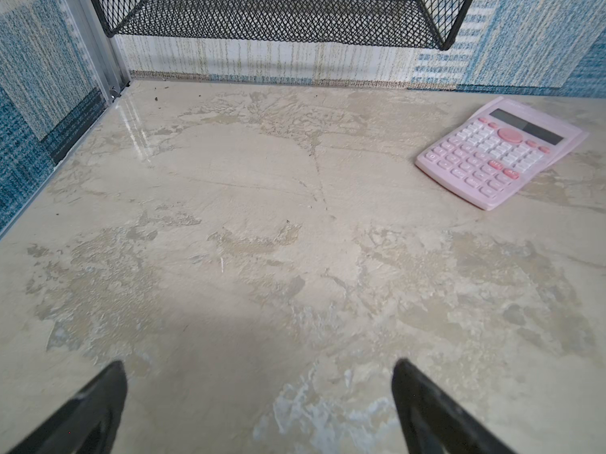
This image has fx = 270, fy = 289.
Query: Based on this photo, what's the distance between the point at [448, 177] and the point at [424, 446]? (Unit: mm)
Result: 210
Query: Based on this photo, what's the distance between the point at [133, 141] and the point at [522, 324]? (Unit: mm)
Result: 343
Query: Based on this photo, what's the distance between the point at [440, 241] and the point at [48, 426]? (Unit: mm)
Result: 233
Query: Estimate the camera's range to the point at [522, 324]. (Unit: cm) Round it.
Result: 19
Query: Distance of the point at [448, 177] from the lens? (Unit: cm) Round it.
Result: 25
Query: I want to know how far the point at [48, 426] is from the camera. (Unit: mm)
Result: 56
